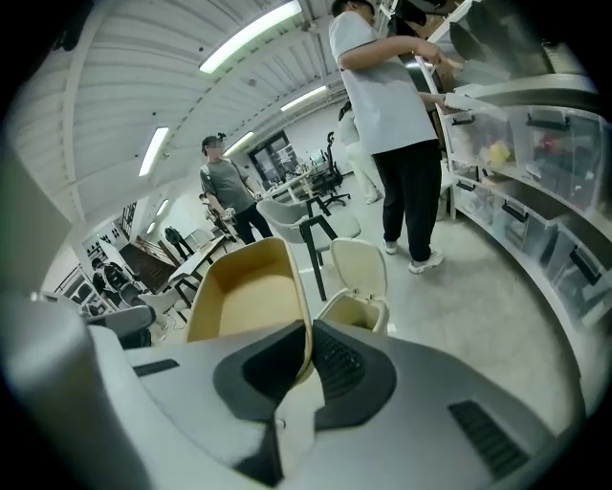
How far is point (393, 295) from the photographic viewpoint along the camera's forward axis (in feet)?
2.692

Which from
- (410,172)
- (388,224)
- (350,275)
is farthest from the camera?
(388,224)

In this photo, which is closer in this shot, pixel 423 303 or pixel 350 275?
pixel 350 275

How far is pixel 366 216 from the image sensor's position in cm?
182.0

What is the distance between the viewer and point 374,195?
2007 mm

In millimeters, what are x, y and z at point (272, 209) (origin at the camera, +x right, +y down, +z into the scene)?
(-242, -267, 932)

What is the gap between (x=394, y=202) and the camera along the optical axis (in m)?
0.825

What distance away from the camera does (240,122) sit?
116.44 inches

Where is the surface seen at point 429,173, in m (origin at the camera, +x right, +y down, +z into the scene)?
(0.573, -0.354, 0.514)

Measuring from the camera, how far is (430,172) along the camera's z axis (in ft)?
1.674

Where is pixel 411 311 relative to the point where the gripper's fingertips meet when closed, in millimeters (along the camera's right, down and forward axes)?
(595, 303, 572)

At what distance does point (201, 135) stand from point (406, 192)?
4.217 m

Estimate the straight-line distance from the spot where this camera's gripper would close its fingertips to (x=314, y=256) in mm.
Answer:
705

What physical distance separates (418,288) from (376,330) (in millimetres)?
628

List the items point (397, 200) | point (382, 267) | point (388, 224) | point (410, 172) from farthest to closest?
1. point (388, 224)
2. point (397, 200)
3. point (410, 172)
4. point (382, 267)

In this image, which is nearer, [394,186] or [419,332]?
[419,332]

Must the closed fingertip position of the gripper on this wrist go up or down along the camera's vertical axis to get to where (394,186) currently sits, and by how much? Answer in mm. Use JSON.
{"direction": "up", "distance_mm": 438}

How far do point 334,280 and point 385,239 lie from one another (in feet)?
1.769

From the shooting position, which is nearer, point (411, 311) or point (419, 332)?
point (419, 332)

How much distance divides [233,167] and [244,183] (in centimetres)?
21.3

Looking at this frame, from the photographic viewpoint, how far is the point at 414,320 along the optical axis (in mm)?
635

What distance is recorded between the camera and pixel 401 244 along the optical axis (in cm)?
112.5

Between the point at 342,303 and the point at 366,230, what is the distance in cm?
121.1

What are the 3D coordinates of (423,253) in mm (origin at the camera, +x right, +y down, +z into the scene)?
(738, 27, 783)

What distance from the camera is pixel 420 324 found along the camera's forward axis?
0.597 meters

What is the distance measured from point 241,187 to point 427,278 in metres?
1.897
